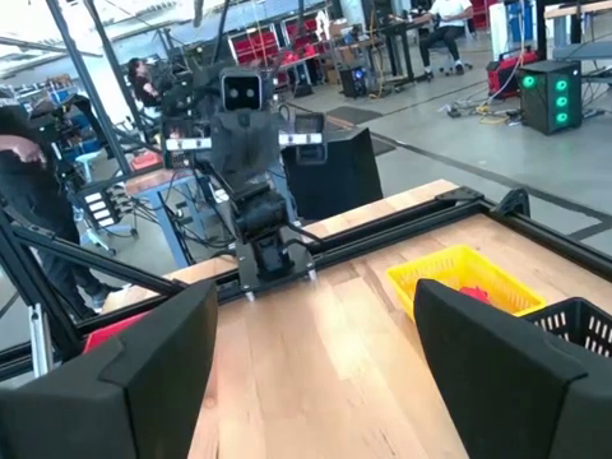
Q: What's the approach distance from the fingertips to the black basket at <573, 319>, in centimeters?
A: 24.1 cm along the approach axis.
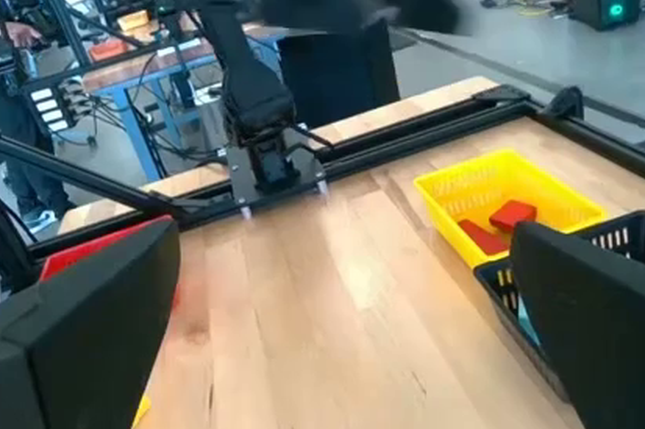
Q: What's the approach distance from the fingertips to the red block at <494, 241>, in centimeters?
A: 32.8 cm along the approach axis.
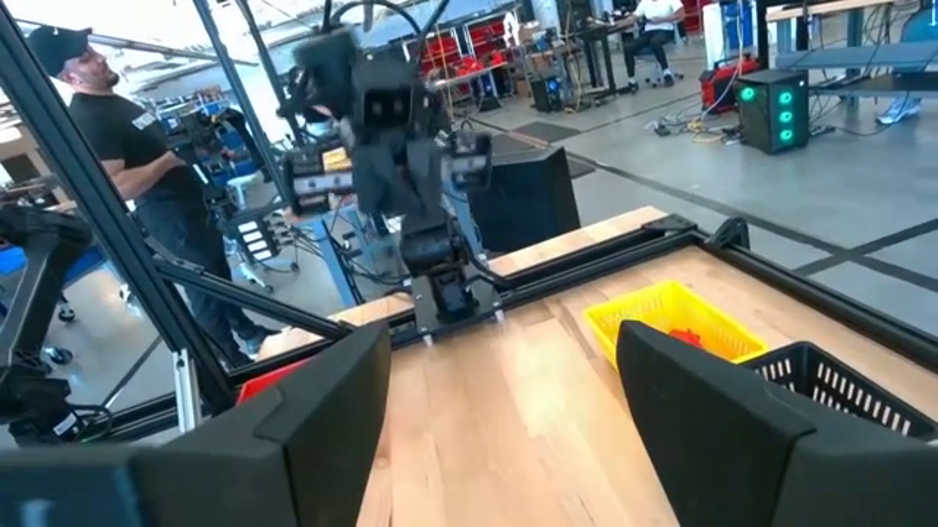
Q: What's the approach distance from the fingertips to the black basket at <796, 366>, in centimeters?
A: 24.1 cm along the approach axis.
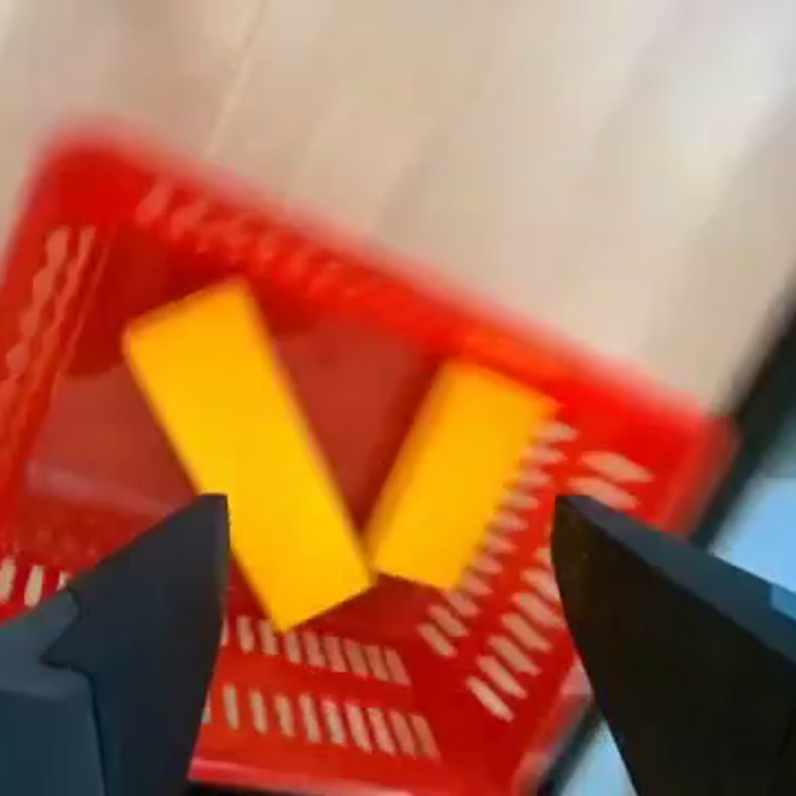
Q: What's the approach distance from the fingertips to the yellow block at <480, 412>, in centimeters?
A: 8.1 cm along the approach axis.
